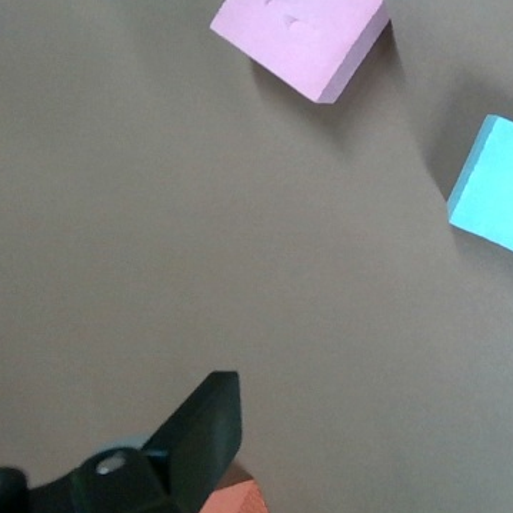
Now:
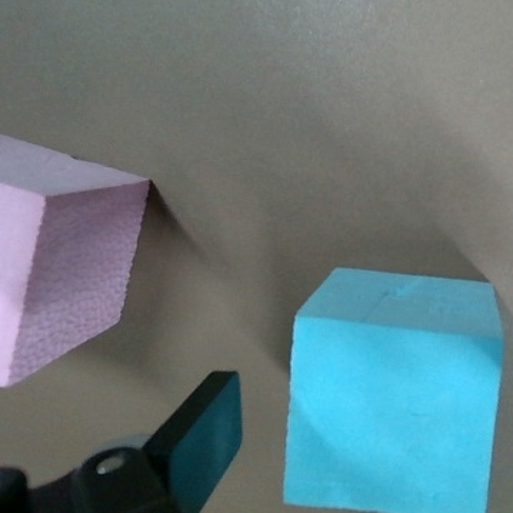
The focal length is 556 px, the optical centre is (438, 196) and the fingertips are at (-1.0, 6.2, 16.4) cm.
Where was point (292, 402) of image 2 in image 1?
[475, 166]
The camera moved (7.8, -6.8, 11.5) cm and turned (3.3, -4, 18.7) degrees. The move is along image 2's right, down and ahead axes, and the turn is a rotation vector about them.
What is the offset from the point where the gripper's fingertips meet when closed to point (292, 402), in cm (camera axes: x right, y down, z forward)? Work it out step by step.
Match in image 1: (475, 166)
Lens distortion: small
Without the rotation = (475, 166) rotated by (-3.3, 4, -18.7) degrees = (507, 181)
Disparity in y = 181 - 402 = -221 px
Pixels from centre = 181 - 196 = -15 px
Depth = (focal length × move down - pixels from centre × move ahead) / disparity = (556 × (-6.8) - (-15) × 11.5) / (-221) = (-3780.8 - (-172.5)) / (-221) = -3608.3 / (-221) = 16.3 cm
Right of the camera = (x - centre x) × depth / focal length = (292 - 438) × 16.3 / 556 = -4.3 cm
Down from the camera = (y - centre y) × depth / focal length = (402 - 196) × 16.3 / 556 = 6.0 cm
From the fingertips = (right, down, depth) - fingertips = (-4.3, 6.0, 16.3) - (-1.0, 6.2, 16.4) = (-3.3, -0.2, -0.1) cm
If I closed now, would that point be between the fingertips? maybe
